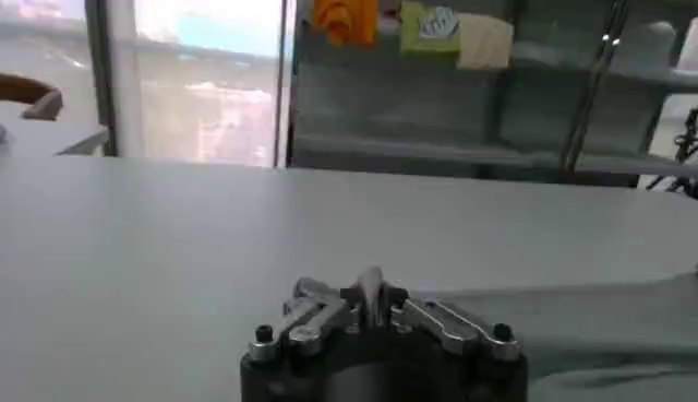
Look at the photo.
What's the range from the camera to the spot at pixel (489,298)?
299 mm
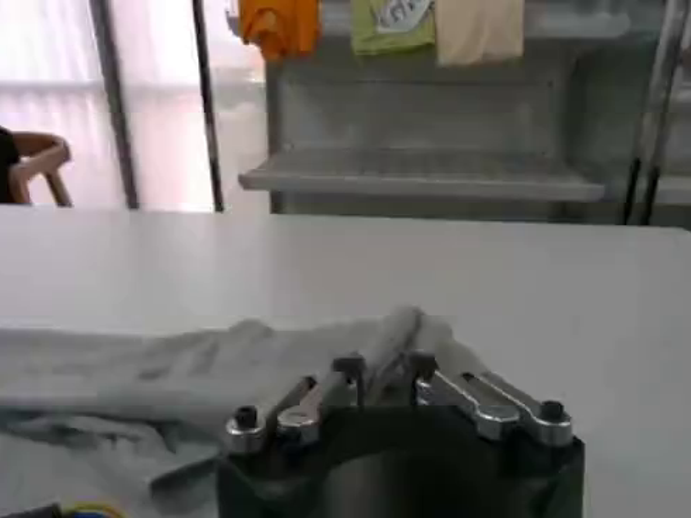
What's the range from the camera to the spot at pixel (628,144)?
1043 mm
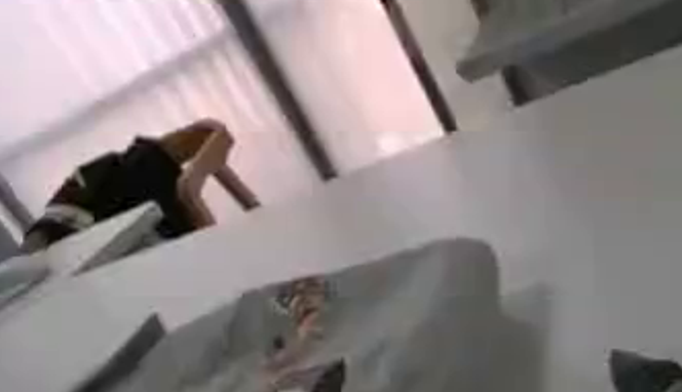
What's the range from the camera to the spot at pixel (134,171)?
1969 mm
